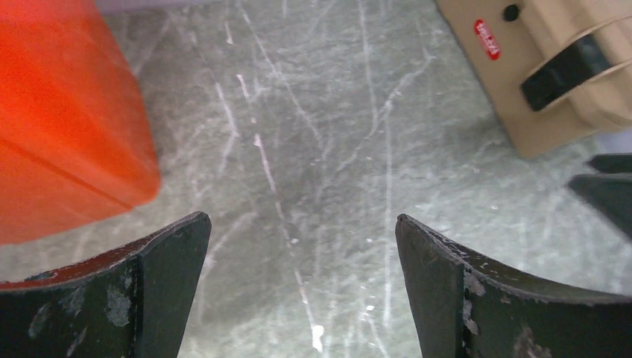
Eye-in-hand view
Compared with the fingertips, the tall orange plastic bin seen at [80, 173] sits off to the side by 21.1 cm to the left.
